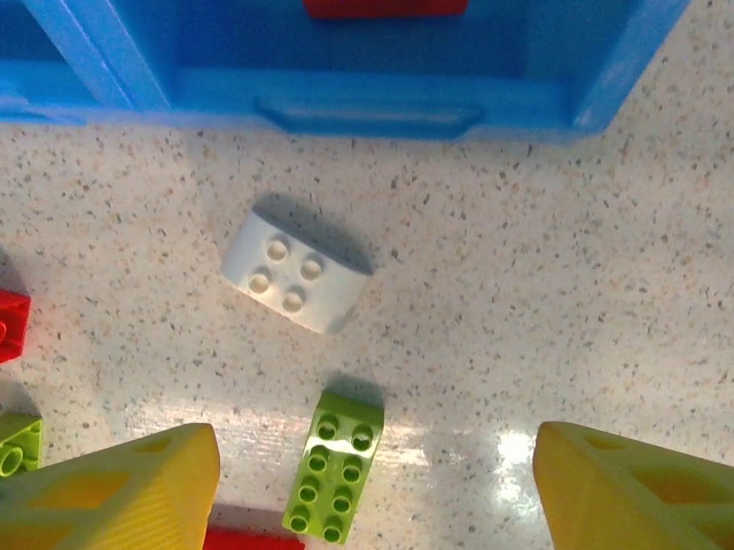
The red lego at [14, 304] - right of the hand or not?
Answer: no
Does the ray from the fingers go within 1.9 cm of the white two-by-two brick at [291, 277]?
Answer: no
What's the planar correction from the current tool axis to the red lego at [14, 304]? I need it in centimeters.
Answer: 17.0 cm left and 3.1 cm down
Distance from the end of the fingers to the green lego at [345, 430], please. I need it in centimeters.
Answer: 11.2 cm
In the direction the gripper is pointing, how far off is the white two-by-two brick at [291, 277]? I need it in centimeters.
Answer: 10.2 cm
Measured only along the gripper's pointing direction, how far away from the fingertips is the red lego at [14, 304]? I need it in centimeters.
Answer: 11.4 cm
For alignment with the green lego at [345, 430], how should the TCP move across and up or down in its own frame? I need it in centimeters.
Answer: 1.2 cm left and 7.6 cm down
